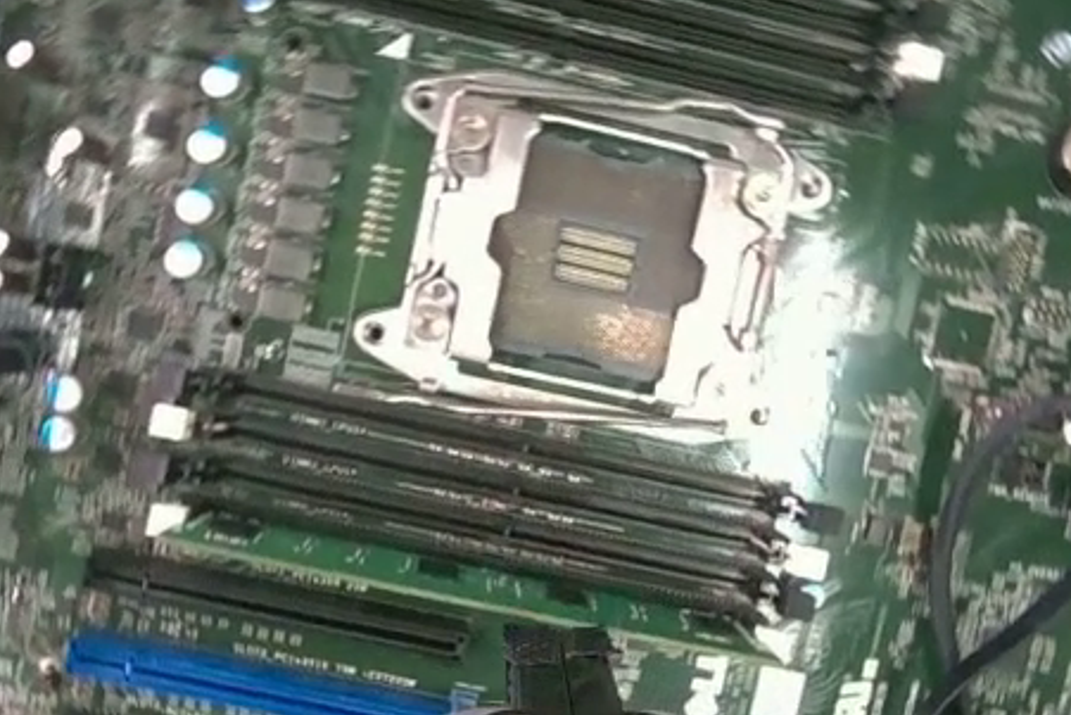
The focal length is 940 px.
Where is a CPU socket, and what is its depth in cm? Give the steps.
Pixel: (594, 269)
Edges: (572, 416), (614, 98)
Span in pixels = √((614 − 572)² + (416 − 98)²) = 321 px
Physical span ≈ 7.5 cm
Depth = focal length × physical span / span in pixels = 940 × 7.5 / 321 = 22.0 cm
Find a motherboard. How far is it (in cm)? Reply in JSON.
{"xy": [492, 233], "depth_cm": 21.7}
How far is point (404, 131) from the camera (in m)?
0.22
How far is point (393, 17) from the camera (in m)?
0.22
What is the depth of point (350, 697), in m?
0.22
